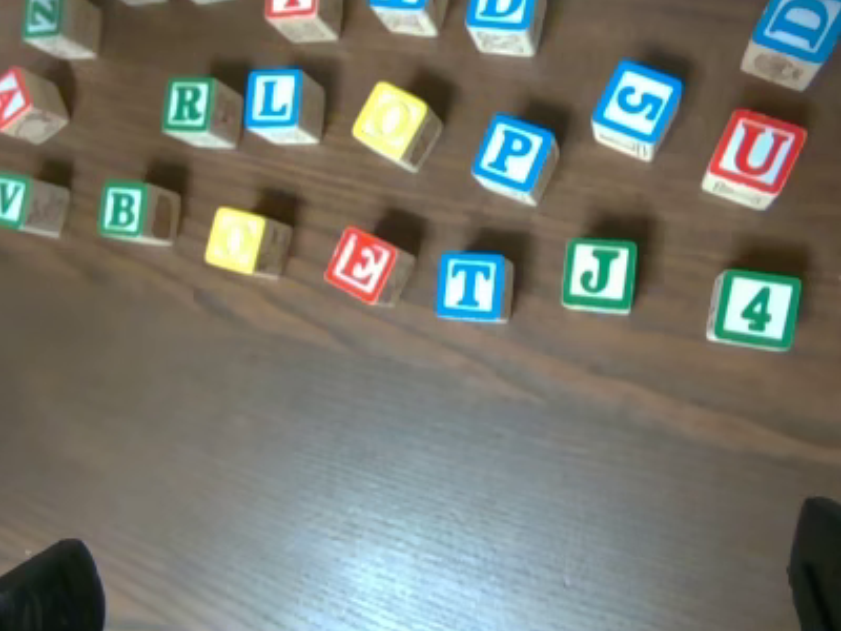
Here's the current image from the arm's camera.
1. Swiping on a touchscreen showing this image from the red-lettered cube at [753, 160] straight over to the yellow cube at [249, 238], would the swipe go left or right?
left
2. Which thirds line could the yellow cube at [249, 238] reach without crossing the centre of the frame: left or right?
left
